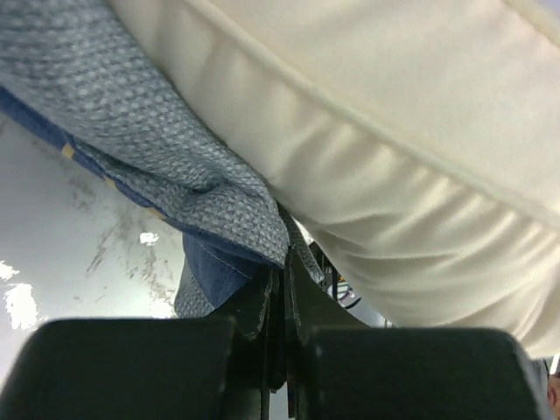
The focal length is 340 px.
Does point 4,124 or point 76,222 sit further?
point 76,222

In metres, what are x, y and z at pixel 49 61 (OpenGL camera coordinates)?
(-0.061, 0.039, -0.087)

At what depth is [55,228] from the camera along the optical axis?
179mm

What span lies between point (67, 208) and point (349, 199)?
15.1cm

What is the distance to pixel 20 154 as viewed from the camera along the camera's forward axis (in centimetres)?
16.0

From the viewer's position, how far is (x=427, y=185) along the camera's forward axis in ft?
0.410

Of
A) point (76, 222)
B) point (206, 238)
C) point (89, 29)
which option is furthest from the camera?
point (76, 222)

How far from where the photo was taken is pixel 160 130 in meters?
0.105

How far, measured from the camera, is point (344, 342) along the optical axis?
0.106 ft

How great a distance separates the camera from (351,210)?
13.0cm

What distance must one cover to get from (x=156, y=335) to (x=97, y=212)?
0.628 feet

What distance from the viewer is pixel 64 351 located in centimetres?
3.2

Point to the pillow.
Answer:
[393,131]

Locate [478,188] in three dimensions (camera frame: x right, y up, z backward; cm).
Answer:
(7.3, 0.9, -12.8)

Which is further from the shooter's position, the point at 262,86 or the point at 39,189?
the point at 39,189

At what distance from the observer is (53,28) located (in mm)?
86

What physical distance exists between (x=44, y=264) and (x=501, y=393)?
8.11 inches
